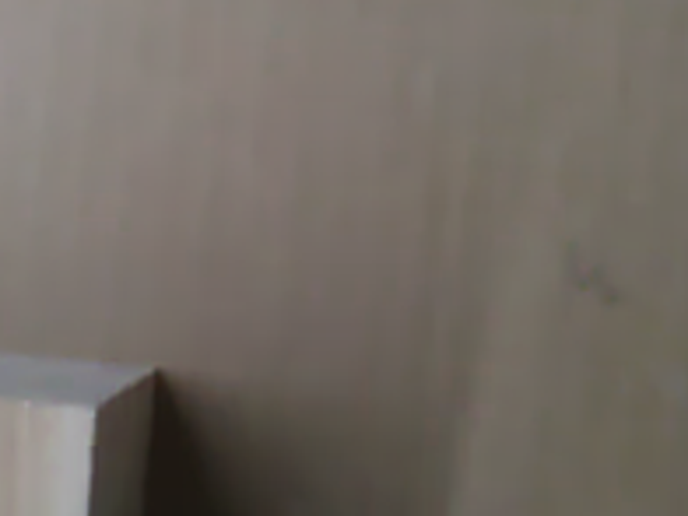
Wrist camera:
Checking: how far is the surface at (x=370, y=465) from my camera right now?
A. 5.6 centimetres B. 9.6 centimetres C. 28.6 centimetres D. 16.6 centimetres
C
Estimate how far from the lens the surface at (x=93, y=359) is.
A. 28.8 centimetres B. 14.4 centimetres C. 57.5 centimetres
A
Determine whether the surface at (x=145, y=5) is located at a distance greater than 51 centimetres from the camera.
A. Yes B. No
B
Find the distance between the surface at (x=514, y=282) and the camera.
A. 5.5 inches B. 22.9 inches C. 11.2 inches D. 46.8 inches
C
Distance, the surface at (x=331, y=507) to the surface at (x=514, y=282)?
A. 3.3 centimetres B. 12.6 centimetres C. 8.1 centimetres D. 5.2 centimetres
D
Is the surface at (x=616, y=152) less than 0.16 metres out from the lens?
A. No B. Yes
A
